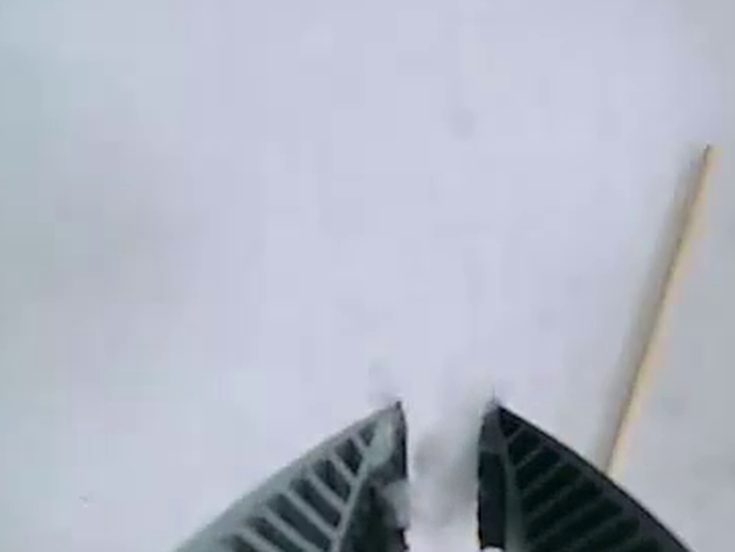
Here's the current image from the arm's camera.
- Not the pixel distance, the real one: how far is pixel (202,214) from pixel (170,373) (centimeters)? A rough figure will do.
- It comes to 5 centimeters.
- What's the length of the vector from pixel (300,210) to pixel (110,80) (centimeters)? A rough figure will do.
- About 7 centimeters, straight-line.
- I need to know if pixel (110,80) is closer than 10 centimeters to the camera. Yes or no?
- no
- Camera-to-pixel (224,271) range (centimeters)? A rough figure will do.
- Approximately 26 centimeters.
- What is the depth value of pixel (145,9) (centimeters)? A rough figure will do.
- Depth: 27 centimeters.
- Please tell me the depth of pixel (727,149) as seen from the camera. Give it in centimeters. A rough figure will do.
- Maybe 25 centimeters.
